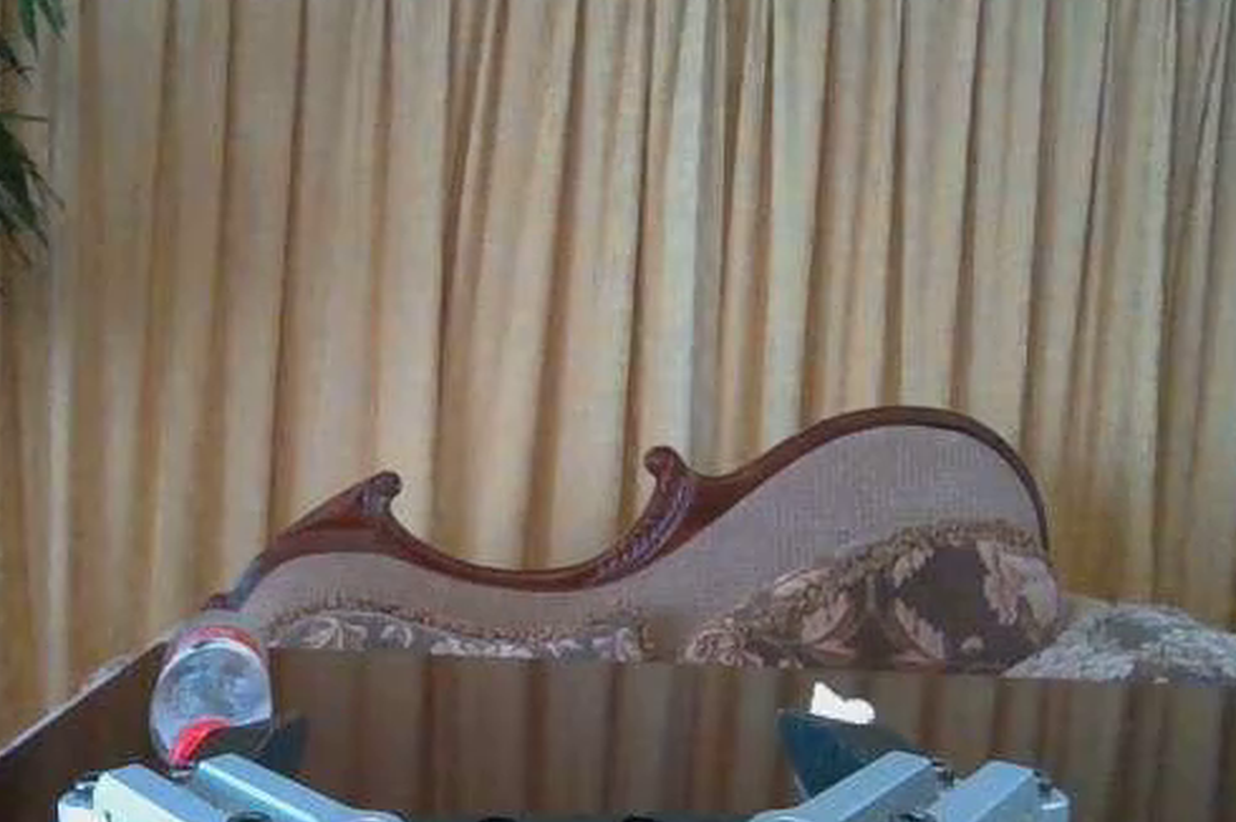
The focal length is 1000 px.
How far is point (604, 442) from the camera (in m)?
2.490
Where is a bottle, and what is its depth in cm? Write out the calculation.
Location: (215, 689)
Edge pixels: (150, 716), (263, 649)
Apparent size = sqrt((263 - 150)^2 + (716 - 649)^2) = 131 px
Actual size ≈ 6.9 cm
Depth = focal length * actual size / apparent size = 1000 * 6.9 / 131 = 52.7 cm
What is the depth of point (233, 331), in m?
2.449
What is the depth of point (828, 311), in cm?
255.3
